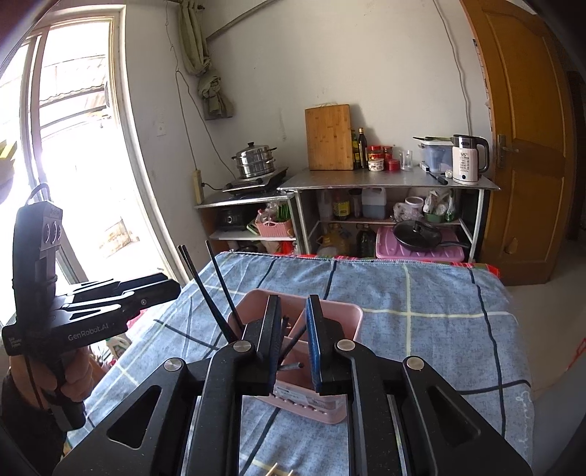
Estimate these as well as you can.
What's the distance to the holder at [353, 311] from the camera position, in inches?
8.9 in

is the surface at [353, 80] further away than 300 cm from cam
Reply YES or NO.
NO

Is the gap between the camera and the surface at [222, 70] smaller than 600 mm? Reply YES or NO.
NO

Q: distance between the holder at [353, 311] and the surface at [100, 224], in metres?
4.037 m

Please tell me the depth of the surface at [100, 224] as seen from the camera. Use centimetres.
268.4 cm

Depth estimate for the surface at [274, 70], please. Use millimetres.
1220 mm

